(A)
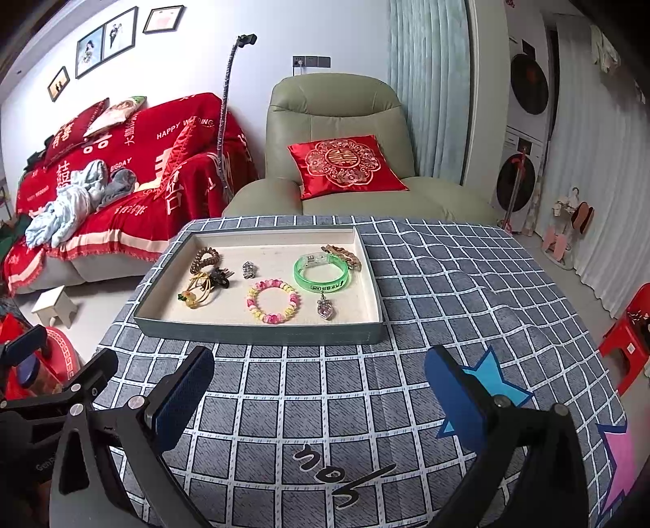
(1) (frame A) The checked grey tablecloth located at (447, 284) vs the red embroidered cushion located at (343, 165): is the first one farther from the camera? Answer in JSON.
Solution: {"estimate": false}
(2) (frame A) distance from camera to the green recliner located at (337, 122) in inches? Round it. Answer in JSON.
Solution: {"estimate_in": 43}
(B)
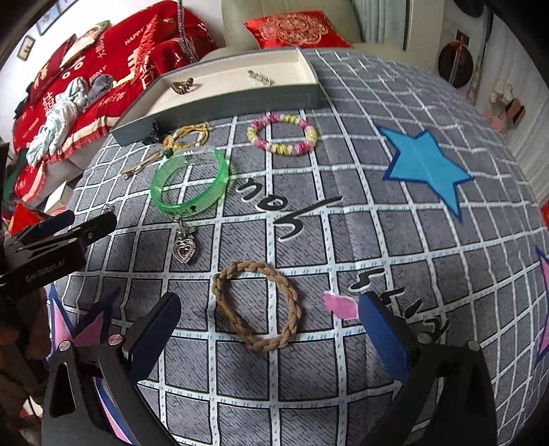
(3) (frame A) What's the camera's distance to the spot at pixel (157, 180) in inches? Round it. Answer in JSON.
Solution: {"estimate_in": 47}
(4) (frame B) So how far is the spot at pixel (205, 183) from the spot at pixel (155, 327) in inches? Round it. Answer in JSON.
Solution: {"estimate_in": 5}
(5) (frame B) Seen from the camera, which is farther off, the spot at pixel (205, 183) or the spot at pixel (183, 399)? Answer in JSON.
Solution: {"estimate": "spot at pixel (205, 183)"}
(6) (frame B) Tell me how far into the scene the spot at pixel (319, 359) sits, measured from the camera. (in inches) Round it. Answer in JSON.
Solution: {"estimate_in": 4}
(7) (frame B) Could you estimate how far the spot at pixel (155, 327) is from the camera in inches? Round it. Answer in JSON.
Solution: {"estimate_in": 3}
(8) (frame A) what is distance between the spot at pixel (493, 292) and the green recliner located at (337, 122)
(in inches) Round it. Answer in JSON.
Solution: {"estimate_in": 45}
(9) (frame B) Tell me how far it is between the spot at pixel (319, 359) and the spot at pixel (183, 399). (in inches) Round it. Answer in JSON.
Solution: {"estimate_in": 4}
